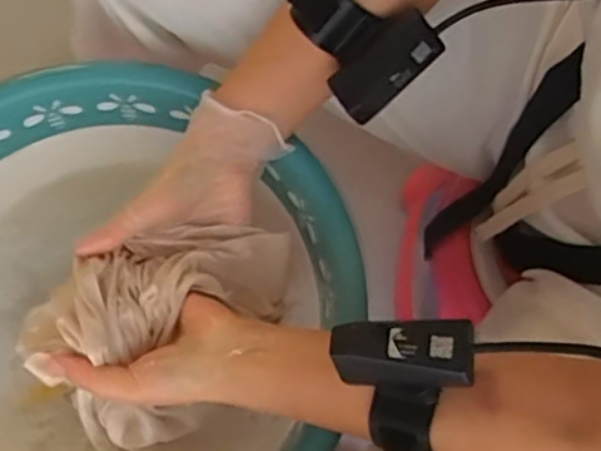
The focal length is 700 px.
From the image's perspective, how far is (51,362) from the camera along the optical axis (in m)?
0.433

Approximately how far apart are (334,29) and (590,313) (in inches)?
9.68

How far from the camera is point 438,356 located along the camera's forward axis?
34.5cm

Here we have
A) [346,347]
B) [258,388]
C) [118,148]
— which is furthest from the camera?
[118,148]

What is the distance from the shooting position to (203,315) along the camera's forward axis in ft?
1.480

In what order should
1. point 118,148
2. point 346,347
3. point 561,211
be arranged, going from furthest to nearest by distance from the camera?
1. point 118,148
2. point 561,211
3. point 346,347

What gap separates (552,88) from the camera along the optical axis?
0.459 metres

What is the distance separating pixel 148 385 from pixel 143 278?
0.238ft

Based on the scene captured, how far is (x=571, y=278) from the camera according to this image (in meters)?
0.473

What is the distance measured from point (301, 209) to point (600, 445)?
27.1 cm

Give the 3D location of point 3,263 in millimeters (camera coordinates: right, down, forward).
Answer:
(-244, 31, 575)

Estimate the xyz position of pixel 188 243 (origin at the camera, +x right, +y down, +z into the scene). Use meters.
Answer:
(-0.078, 0.013, 0.490)

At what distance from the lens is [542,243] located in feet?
1.592

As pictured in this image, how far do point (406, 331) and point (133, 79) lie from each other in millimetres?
299

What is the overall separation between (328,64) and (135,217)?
6.26 inches

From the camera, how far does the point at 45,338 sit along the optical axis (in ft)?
1.452

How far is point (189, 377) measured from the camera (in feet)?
1.397

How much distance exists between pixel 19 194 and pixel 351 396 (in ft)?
1.162

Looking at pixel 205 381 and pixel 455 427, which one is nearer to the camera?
pixel 455 427

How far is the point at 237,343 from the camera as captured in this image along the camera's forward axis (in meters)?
0.426

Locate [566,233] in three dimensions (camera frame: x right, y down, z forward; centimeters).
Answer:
(17.4, 0.5, 46.0)

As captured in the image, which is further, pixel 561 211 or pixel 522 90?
pixel 522 90

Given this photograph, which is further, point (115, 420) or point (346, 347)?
point (115, 420)
